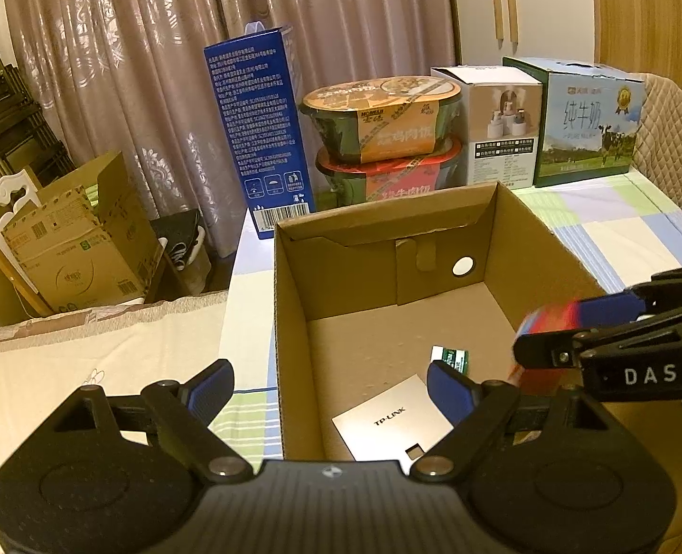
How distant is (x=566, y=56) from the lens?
1.947 feet

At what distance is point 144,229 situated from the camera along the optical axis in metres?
1.022

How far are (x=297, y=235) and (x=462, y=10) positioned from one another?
4.187 ft

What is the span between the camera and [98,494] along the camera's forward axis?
42mm

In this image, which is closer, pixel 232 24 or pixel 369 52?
pixel 232 24

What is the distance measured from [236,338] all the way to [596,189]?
617 millimetres

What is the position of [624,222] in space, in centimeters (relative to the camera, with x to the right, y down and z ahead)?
(44.7, -8.6, 42.1)

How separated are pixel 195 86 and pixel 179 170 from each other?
1.301ft

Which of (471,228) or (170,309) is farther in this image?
(170,309)

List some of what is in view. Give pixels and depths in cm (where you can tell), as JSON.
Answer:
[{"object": "green milk case", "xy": [586, 119], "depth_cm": 43.4}, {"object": "white product box", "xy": [504, 119], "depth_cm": 43.2}, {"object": "figurine", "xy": [546, 319], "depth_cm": 16.2}, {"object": "tall blue milk carton", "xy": [258, 134], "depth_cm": 39.2}, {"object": "small green packet", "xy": [450, 358]}, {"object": "open cardboard box", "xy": [544, 234], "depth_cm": 24.4}]

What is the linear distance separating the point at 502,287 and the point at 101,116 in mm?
1628

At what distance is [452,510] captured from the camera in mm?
48

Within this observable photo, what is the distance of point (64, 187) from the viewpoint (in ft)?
2.748

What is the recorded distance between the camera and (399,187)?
1.509ft

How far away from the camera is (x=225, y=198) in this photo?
1518 mm

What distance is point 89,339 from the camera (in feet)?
2.560

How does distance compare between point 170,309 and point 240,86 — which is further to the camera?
point 170,309

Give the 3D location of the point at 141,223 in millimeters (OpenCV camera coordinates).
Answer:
(-642, -173, 1006)
